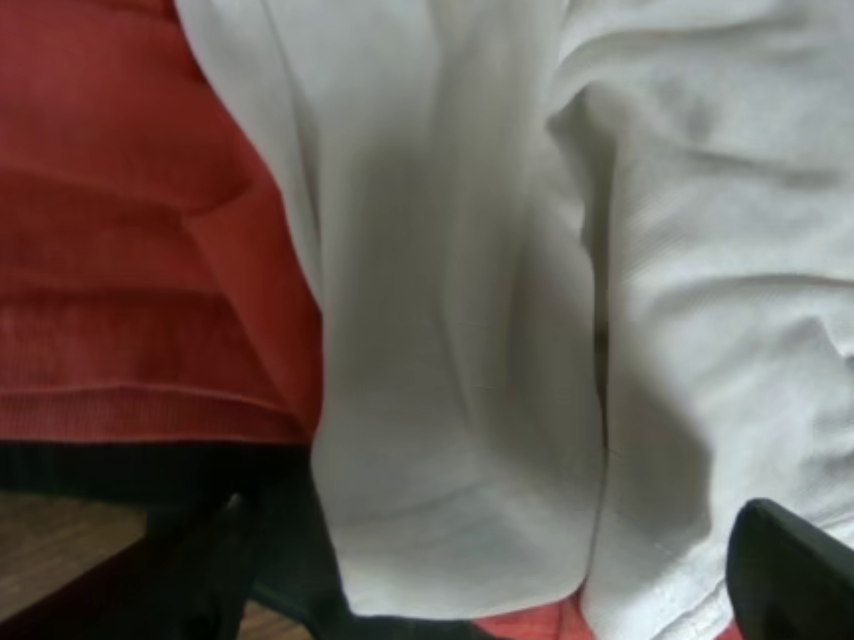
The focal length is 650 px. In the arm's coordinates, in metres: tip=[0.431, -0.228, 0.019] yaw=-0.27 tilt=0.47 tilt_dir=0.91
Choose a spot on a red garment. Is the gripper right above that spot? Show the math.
Red garment: pixel (88, 306)
Where the gripper would land: (488, 531)
Gap right in the image ≈ -0.059 m
Gap up in the image ≈ 0.032 m
Image right, in the arm's axes = (cos(yaw), sin(yaw)) = (cos(-0.27), sin(-0.27)) = (0.964, -0.267)
Image up, in the arm's axes = (-sin(yaw), cos(yaw)) = (0.267, 0.964)
Move = gap right · image right + gap up · image up = -0.059 · (0.964, -0.267) + 0.032 · (0.267, 0.964) = (-0.048, 0.047) m
New position = tip + move = (0.431, -0.228) + (-0.048, 0.047) = (0.383, -0.181) m
Distance to move = √((-0.048)² + 0.047²) = 0.067 m
Lined up (within 0.02 m)? 0.067 ≥ 0.02, so no
